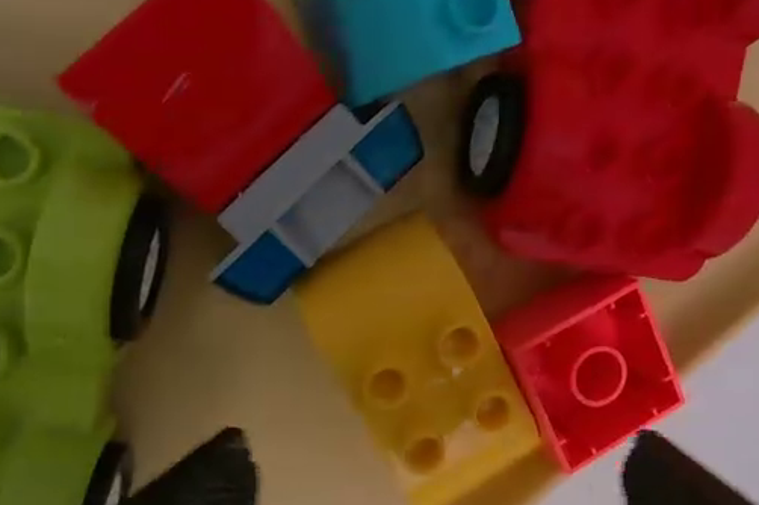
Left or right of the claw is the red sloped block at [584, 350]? right
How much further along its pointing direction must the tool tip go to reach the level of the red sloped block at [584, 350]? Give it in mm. 33 mm
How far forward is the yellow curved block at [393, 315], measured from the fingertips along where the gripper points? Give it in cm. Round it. 3 cm
